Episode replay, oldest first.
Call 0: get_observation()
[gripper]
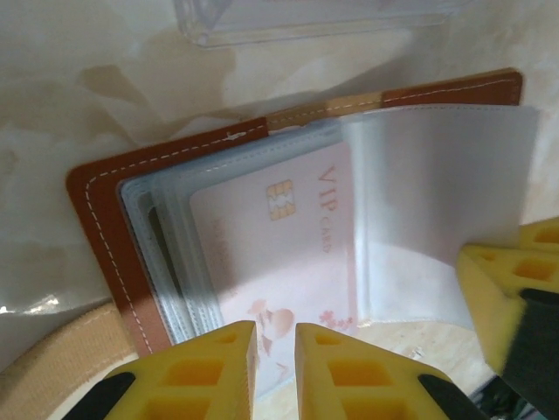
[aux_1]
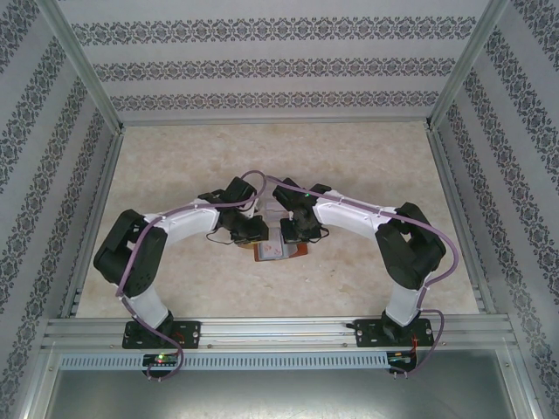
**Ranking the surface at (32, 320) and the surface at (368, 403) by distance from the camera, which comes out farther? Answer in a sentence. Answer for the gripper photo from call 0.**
Between the surface at (32, 320) and the surface at (368, 403), the one lying at greater depth is the surface at (32, 320).

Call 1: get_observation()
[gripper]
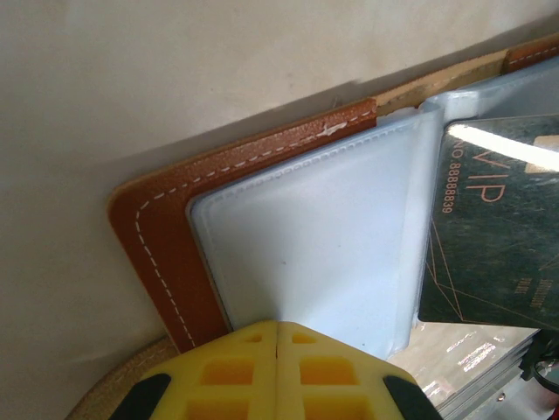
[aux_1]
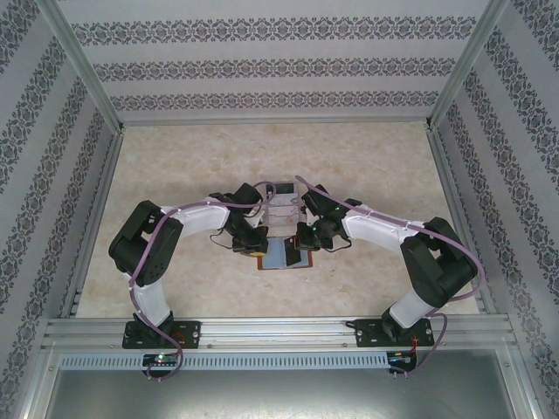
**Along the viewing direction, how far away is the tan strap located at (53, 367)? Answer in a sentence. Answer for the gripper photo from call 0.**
Relative to the camera, the tan strap located at (53, 367) sits at a depth of 3.9 inches.

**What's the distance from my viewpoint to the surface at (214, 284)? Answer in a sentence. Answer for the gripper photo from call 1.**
The z-distance from the camera to the surface at (214, 284) is 2.9 inches.

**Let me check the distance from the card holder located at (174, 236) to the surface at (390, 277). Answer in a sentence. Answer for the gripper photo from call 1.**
The distance from the card holder located at (174, 236) to the surface at (390, 277) is 2.7 inches.

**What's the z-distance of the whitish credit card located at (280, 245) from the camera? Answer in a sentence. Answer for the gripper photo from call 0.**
The whitish credit card located at (280, 245) sits 4.3 inches from the camera.

